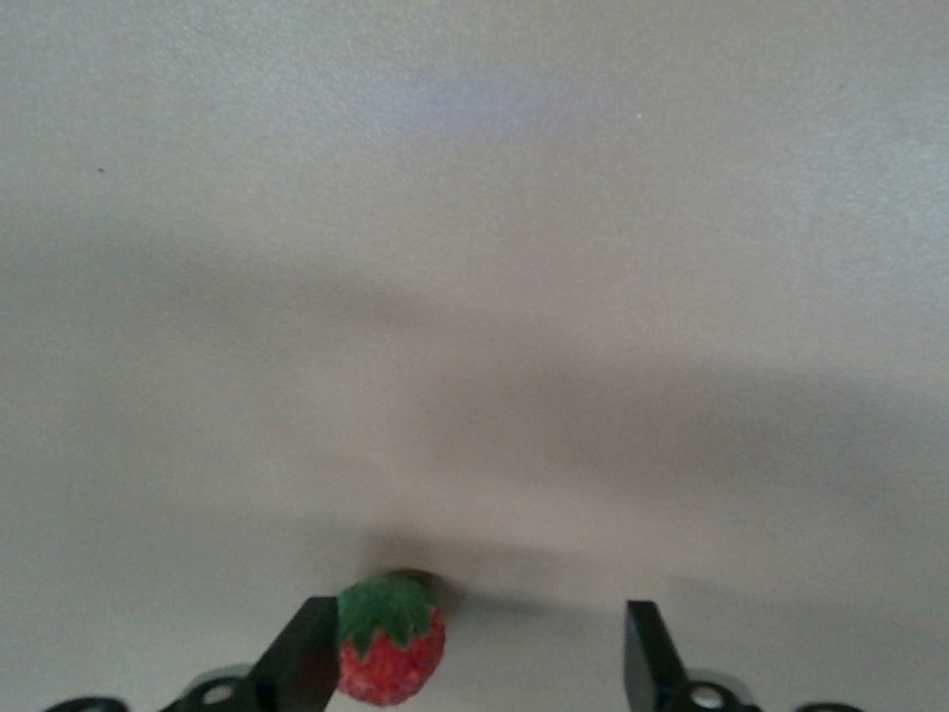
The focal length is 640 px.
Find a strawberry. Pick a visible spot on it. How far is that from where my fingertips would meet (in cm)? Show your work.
Where the fingertips would meet: pixel (486, 626), depth ≈ 16.4 cm
Strawberry: pixel (390, 621), depth ≈ 16.2 cm
Ahead = object depth - fingertip depth = 16.2 - 16.4 = -0.2 cm
Right of the fingertips ≈ -2.4 cm
Down from the fingertips ≈ -0.2 cm
Distance = √(ahead² + right² + down²) = √((-0.2)² + (-2.4)² + (-0.2)²) = 2.4 cm
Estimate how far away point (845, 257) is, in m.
0.15
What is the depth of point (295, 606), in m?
0.18
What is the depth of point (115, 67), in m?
0.14
